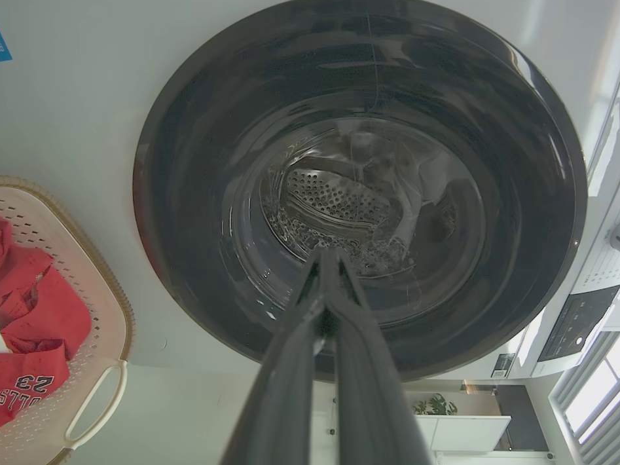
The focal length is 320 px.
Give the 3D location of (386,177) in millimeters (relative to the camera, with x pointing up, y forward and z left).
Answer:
(63, 368, -89)

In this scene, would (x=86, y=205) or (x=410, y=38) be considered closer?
(x=410, y=38)

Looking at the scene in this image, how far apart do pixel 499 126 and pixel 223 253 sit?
1.097ft

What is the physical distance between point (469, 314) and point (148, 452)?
2.639 feet

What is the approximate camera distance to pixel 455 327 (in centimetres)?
40.7

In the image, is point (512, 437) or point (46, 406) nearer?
point (46, 406)

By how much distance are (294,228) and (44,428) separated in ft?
1.28

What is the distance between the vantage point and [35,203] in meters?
0.35

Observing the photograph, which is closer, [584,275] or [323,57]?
[323,57]

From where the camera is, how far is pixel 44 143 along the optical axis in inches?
14.37

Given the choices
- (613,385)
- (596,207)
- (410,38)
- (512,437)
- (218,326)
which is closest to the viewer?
(410,38)

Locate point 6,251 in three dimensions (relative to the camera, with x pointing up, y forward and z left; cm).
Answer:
(-2.1, 35.5, 34.0)

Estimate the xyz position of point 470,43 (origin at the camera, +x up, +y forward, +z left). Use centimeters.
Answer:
(14.9, 24.7, -12.6)

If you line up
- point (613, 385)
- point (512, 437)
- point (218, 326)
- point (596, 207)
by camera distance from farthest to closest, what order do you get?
1. point (512, 437)
2. point (613, 385)
3. point (218, 326)
4. point (596, 207)

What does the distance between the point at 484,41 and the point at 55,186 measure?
1.582ft

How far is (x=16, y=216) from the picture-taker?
14.26 inches

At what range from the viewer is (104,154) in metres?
0.36

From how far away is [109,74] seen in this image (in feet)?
1.04

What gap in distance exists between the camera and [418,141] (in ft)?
1.04

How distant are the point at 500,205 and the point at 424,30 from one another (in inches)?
7.08

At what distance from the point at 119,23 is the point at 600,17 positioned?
0.42 m

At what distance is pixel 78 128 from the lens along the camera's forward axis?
13.78 inches

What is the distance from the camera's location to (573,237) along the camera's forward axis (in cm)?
29.6
